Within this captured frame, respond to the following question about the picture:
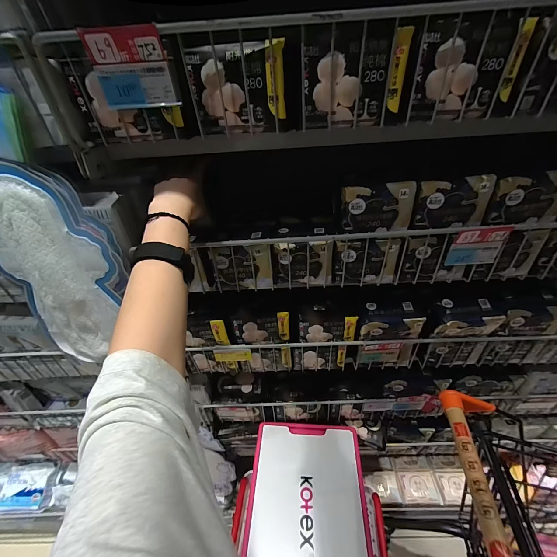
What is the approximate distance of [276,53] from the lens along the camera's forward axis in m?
0.294

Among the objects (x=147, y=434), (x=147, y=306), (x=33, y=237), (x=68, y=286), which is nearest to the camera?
(x=147, y=434)

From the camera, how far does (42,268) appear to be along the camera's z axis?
412 mm

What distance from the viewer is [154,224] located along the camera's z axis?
0.327 metres

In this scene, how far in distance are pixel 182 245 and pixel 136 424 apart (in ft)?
0.676

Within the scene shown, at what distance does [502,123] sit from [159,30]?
15.82 inches

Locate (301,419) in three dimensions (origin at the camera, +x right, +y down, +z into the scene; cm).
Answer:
(6.8, 41.1, 79.4)

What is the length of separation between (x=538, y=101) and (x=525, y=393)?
28.33 inches

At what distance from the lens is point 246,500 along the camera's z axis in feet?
2.193

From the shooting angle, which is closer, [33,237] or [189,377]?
[33,237]

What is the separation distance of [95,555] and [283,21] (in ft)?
1.406

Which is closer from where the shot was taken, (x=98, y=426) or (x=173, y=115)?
(x=98, y=426)

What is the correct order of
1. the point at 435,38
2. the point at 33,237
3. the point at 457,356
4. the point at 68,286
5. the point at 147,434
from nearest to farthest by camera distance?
the point at 147,434
the point at 435,38
the point at 33,237
the point at 68,286
the point at 457,356

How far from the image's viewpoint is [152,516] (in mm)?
160

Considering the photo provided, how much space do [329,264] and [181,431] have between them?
334mm

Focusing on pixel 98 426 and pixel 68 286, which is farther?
pixel 68 286

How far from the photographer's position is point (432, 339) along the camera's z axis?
573mm

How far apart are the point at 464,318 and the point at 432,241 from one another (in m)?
0.197

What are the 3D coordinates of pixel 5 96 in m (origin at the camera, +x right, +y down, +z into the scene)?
(-0.308, -0.205, 0.307)

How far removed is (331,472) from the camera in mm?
692

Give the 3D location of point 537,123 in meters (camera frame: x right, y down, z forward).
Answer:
(0.318, -0.189, 0.334)

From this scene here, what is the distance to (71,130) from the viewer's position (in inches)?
13.08

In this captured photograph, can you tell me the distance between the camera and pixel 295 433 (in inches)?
30.56
